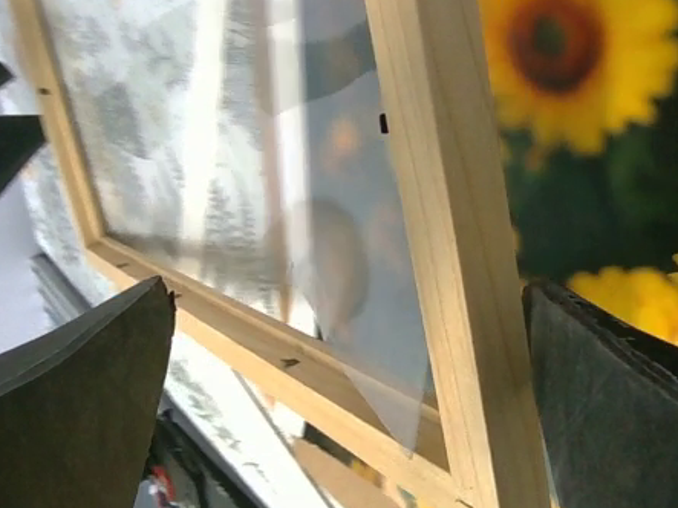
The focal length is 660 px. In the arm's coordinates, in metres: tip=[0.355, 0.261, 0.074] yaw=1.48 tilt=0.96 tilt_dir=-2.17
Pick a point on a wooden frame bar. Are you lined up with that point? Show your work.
Wooden frame bar: pixel (473, 472)
Spot straight below the gripper: (515, 213)
Gap right in the image ≈ 0.033 m (as if seen from straight overhead; perspective puts the point's pixel left of the landing spot)
Gap up in the image ≈ -0.036 m
Image right, in the arm's axes = (cos(yaw), sin(yaw)) = (cos(1.48), sin(1.48)) = (0.091, 0.996)
Image up, in the arm's axes = (-sin(yaw), cos(yaw)) = (-0.996, 0.091)
Move = gap right · image right + gap up · image up = 0.033 · (0.091, 0.996) + (-0.036) · (-0.996, 0.091) = (0.039, 0.030) m
Target = tip + move = (0.355, 0.261) + (0.039, 0.030) = (0.394, 0.291) m
Distance to move = √(0.039² + 0.030²) = 0.049 m
Lined up (within 0.02 m)? 0.049 ≥ 0.02, so no
